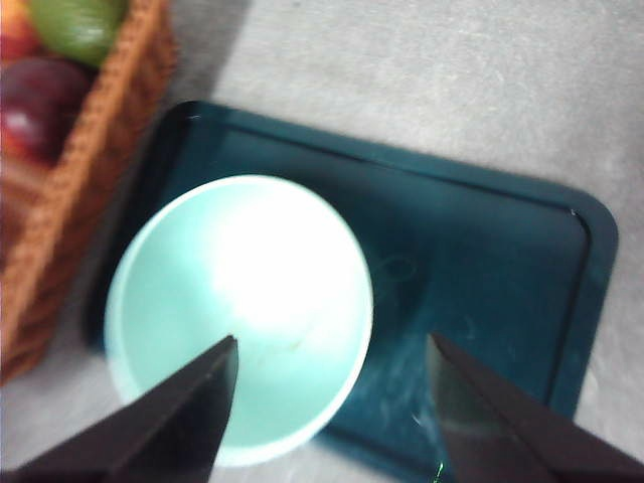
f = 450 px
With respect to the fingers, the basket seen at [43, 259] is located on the left.
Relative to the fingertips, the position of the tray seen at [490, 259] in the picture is higher.
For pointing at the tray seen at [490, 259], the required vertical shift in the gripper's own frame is down.
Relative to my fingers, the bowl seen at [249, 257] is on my left.
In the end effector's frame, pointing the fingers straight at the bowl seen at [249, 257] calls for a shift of 5 centimetres left and 3 centimetres down.
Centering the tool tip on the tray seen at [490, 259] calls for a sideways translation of 8 centimetres right.
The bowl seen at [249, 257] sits 26 centimetres from the camera.
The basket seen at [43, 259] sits 23 centimetres from the camera.
